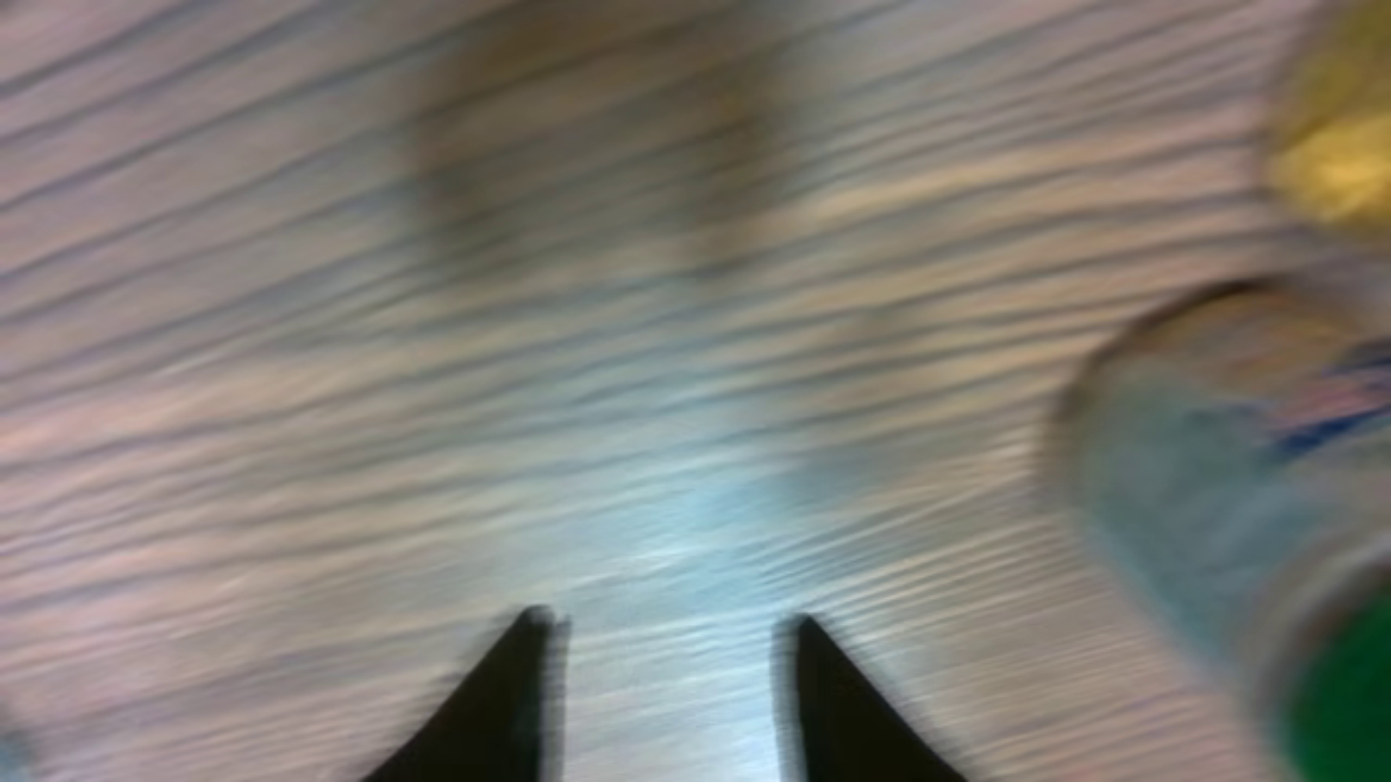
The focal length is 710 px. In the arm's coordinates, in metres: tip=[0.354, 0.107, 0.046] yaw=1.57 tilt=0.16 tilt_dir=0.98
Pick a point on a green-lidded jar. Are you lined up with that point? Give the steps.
Green-lidded jar: at (1224, 433)
Spot straight below the gripper: (656, 436)
Offset right in the picture ≈ 0.098 m
Offset up in the picture ≈ 0.010 m
Picture right, in the arm's axes = (cos(yaw), sin(yaw)) = (cos(1.57), sin(1.57)) = (0.001, 1.000)
Picture up, in the arm's axes = (-sin(yaw), cos(yaw)) = (-1.000, 0.001)
Move = offset right · picture right + offset up · picture up = 0.098 · (0.001, 1.000) + 0.010 · (-1.000, 0.001) = (-0.010, 0.098) m
New position = tip + move = (0.354, 0.107) + (-0.010, 0.098) = (0.344, 0.205) m
Distance to move = √((-0.010)² + 0.098²) = 0.099 m
Lined up (within 0.02 m)? 0.099 ≥ 0.02, so no
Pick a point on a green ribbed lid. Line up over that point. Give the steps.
Green ribbed lid: at (1339, 709)
Spot straight below the gripper: (656, 436)
Offset right in the picture ≈ 0.092 m
Offset up in the picture ≈ -0.012 m
Picture right, in the arm's axes = (cos(yaw), sin(yaw)) = (cos(1.57), sin(1.57)) = (0.001, 1.000)
Picture up, in the arm's axes = (-sin(yaw), cos(yaw)) = (-1.000, 0.001)
Move = offset right · picture right + offset up · picture up = 0.092 · (0.001, 1.000) + (-0.012) · (-1.000, 0.001) = (0.012, 0.092) m
New position = tip + move = (0.354, 0.107) + (0.012, 0.092) = (0.366, 0.199) m
Distance to move = √(0.012² + 0.092²) = 0.093 m
Lined up already (within 0.02 m)? 0.093 ≥ 0.02, so no
